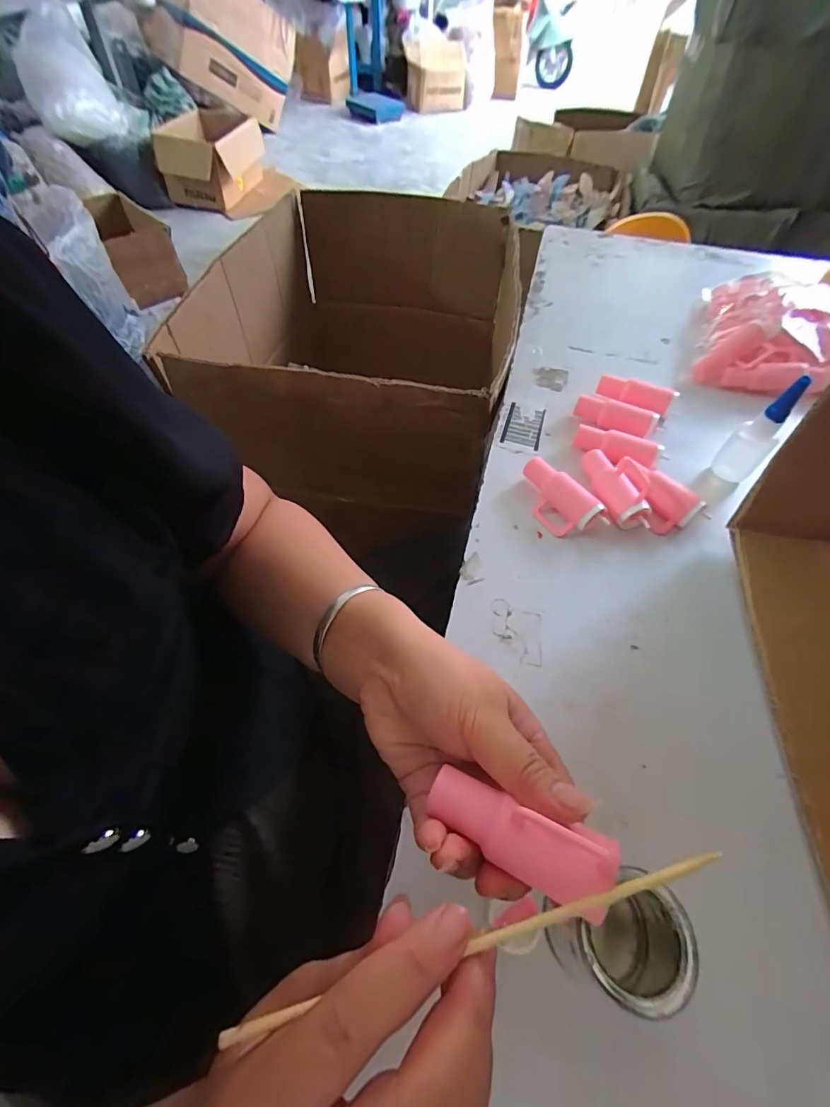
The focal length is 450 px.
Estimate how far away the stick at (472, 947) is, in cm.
15.1
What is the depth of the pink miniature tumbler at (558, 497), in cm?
41.2
